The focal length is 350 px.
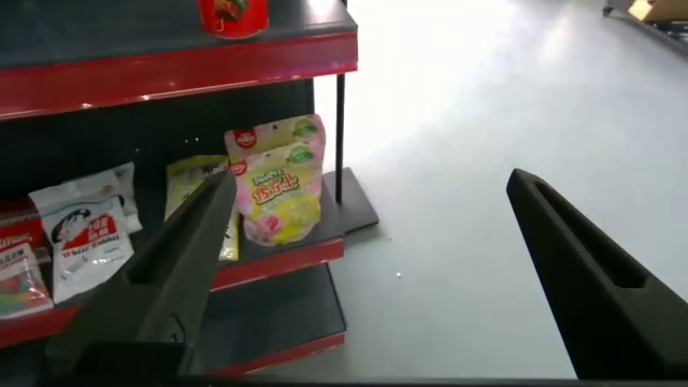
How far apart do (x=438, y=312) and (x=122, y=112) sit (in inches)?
42.01

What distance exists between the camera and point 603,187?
164.5 cm

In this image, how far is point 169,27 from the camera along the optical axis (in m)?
0.35

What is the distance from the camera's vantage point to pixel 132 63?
1.055ft

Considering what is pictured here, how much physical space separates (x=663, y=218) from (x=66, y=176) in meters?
2.17

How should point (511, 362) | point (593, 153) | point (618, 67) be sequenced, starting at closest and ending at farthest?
point (511, 362) < point (593, 153) < point (618, 67)

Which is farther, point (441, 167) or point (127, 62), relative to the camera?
point (441, 167)

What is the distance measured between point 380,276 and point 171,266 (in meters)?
1.21

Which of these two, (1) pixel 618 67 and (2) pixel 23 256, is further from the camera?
(1) pixel 618 67

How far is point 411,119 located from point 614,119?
1137mm

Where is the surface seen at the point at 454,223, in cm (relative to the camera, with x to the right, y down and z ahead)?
(43.0, 10.3, 141.8)

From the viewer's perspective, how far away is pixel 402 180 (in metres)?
1.52

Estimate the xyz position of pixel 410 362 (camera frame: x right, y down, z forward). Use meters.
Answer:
(0.198, 0.514, 1.106)

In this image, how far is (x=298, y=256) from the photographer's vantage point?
0.70m

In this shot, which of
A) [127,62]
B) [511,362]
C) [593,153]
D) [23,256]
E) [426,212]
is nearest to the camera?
[127,62]

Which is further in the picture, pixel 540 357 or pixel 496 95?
pixel 496 95

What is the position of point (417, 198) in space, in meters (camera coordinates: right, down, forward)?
(0.295, 0.004, 1.470)

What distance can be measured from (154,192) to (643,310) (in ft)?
2.72

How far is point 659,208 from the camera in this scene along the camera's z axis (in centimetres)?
160.9

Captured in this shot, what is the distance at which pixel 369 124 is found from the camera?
1.68 meters

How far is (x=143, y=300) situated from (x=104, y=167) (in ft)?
2.77

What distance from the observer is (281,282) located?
106.3 cm

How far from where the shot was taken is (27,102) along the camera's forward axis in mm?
312
